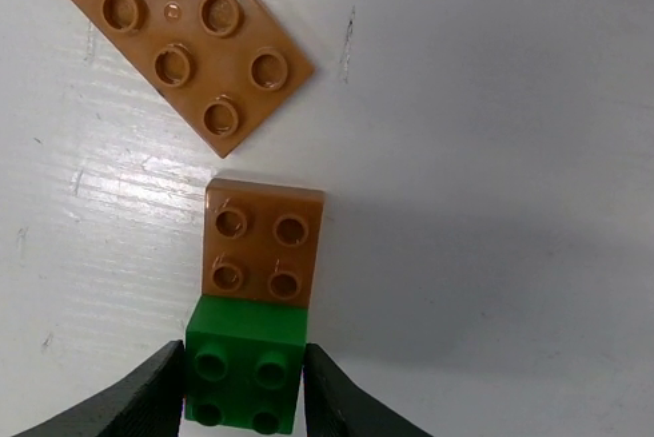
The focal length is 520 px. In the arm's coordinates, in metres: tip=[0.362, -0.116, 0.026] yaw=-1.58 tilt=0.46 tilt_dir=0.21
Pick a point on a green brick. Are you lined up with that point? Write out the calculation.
Green brick: at (244, 344)
Spot straight below the gripper: (241, 352)
Gap right in the picture ≈ 0.003 m
Gap up in the picture ≈ 0.011 m
Picture right, in the arm's axes = (cos(yaw), sin(yaw)) = (cos(-1.58), sin(-1.58)) = (-0.009, -1.000)
Picture up, in the arm's axes = (-sin(yaw), cos(yaw)) = (1.000, -0.009)
Move = gap right · picture right + gap up · picture up = 0.003 · (-0.009, -1.000) + 0.011 · (1.000, -0.009) = (0.011, -0.003) m
New position = tip + move = (0.362, -0.116) + (0.011, -0.003) = (0.373, -0.119) m
Length of the move = √(0.011² + (-0.003)²) = 0.011 m
Lined up (within 0.02 m)? 0.011 < 0.02, so yes
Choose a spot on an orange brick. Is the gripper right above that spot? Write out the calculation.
Orange brick: at (262, 227)
Spot straight below the gripper: (241, 352)
Gap right in the picture ≈ 0.005 m
Gap up in the picture ≈ 0.036 m
Picture right, in the arm's axes = (cos(yaw), sin(yaw)) = (cos(-1.58), sin(-1.58)) = (-0.009, -1.000)
Picture up, in the arm's axes = (-sin(yaw), cos(yaw)) = (1.000, -0.009)
Move = gap right · picture right + gap up · picture up = 0.005 · (-0.009, -1.000) + 0.036 · (1.000, -0.009) = (0.036, -0.005) m
New position = tip + move = (0.362, -0.116) + (0.036, -0.005) = (0.398, -0.121) m
Length of the move = √(0.036² + (-0.005)²) = 0.036 m
Lined up (within 0.02 m)? 0.036 ≥ 0.02, so no
